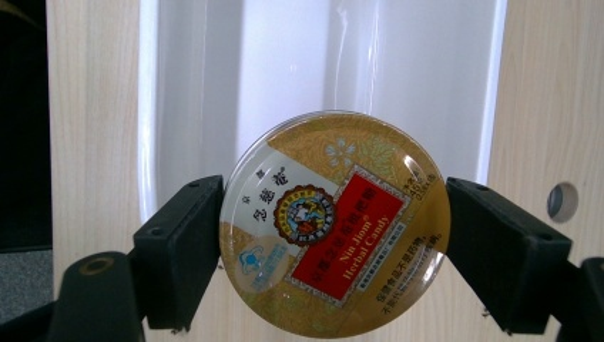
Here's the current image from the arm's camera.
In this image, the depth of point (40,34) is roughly 31.3 centimetres.
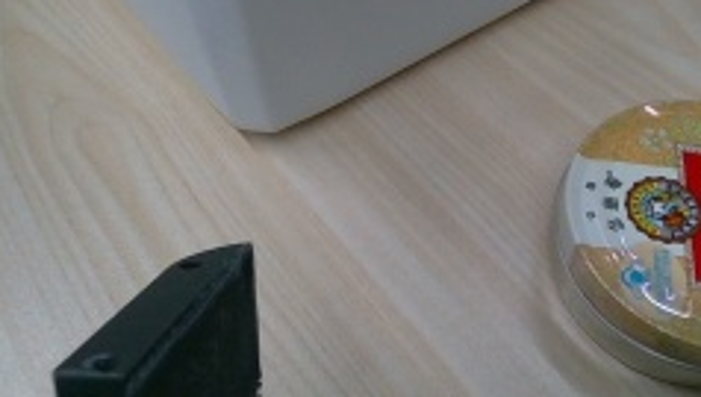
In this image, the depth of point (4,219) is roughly 18.1 centimetres.
